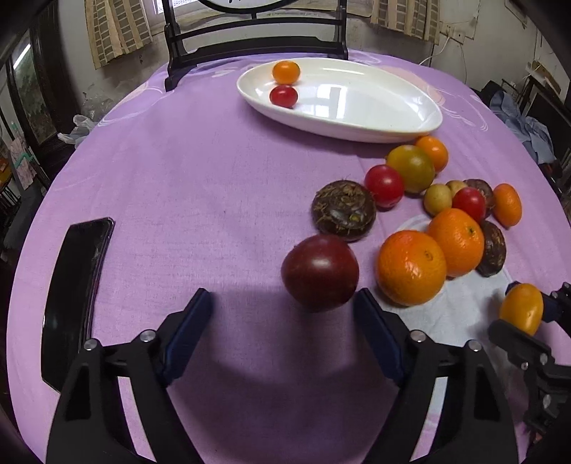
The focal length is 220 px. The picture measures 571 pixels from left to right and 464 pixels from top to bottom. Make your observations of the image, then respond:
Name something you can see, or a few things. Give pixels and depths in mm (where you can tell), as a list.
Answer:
- dark red tomato [320,271]: 92 mm
- phone [76,292]

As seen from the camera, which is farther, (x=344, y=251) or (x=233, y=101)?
(x=233, y=101)

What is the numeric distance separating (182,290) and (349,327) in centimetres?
10.0

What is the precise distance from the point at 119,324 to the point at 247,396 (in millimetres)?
95

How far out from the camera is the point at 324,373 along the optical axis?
9.6cm

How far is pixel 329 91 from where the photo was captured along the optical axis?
0.249 m

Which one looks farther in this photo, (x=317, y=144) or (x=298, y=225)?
(x=317, y=144)

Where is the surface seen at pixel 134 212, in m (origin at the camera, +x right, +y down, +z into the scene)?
(-0.123, -0.019, 0.153)

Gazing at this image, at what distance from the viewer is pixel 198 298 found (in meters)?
0.102

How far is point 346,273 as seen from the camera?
0.311 feet

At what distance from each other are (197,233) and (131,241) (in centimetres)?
5.8

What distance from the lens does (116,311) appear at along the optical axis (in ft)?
0.367

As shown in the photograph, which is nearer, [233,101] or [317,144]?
[317,144]

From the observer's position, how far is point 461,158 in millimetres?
189

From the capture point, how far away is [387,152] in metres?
0.181

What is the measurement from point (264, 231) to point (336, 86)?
26.3cm

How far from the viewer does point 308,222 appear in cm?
14.4

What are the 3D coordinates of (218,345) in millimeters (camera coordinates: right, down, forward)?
(-35, 60, 105)
